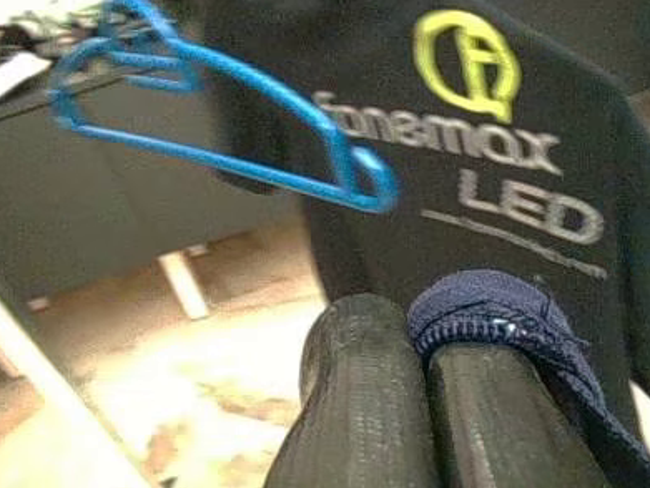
Question: Depth to the spot at pixel 474,397, please.
Answer: That's 6.7 centimeters.

Question: What's the depth of the spot at pixel 491,153 in this frame?
Answer: About 39.1 centimeters.

Question: Can you tell how far the spot at pixel 49,24 is from the camera?
Answer: 122.1 centimeters.

